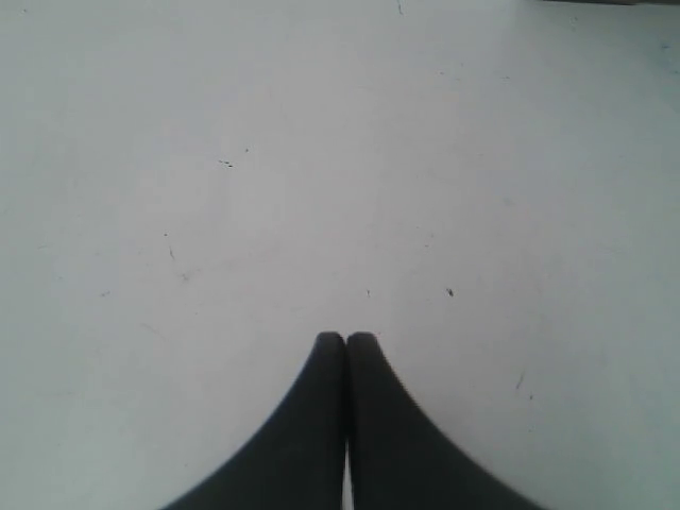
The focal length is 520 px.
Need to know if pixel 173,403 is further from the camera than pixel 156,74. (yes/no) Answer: no
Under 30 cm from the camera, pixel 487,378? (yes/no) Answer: yes
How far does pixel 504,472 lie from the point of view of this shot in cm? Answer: 19.1 cm
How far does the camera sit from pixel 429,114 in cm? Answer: 32.9 cm
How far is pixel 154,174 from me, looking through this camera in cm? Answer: 27.5 cm
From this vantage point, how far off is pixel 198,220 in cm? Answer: 25.8 cm
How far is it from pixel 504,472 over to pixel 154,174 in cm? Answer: 21.3 cm
